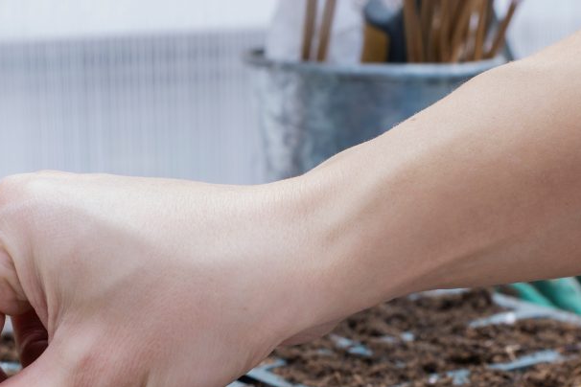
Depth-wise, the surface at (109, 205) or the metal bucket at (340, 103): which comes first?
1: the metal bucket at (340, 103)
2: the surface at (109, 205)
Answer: 2
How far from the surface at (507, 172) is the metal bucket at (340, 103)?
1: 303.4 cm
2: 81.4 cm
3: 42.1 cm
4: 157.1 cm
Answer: 3
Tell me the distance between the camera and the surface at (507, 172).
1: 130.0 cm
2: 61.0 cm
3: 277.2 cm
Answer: 2
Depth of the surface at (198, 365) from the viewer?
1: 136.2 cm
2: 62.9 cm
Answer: 2
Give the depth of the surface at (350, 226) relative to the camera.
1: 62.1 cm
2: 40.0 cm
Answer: 1
